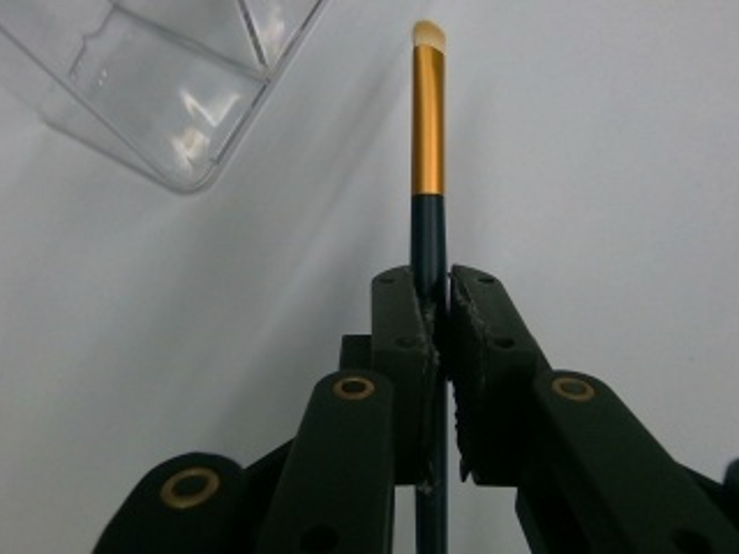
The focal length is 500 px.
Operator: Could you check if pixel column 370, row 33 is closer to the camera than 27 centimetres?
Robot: yes
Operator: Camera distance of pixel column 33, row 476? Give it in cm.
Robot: 13.7 centimetres
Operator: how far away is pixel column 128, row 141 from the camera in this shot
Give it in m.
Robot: 0.152 metres
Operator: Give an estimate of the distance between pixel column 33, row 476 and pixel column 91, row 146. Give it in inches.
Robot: 3.7 inches
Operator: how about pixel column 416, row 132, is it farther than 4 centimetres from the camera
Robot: yes
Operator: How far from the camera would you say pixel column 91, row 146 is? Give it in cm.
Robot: 15.3 centimetres
